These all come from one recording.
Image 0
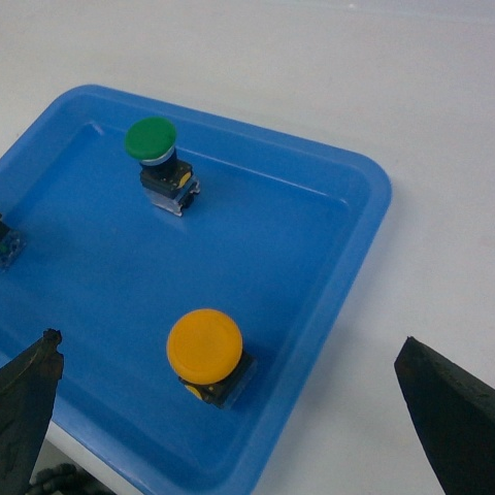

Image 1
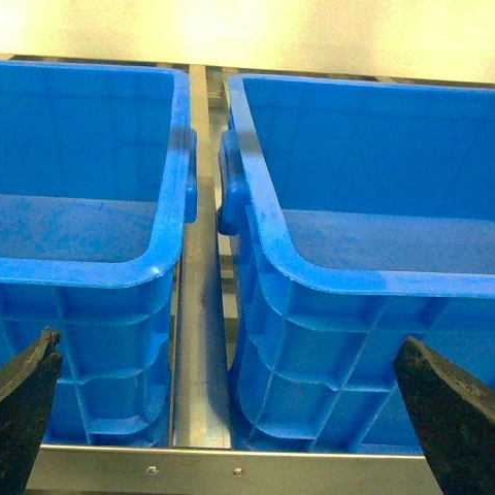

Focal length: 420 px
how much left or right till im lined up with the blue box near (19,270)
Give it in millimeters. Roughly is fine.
left by 81
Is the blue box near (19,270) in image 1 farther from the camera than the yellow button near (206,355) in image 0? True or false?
False
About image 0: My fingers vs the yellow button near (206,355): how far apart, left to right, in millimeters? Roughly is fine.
left by 3
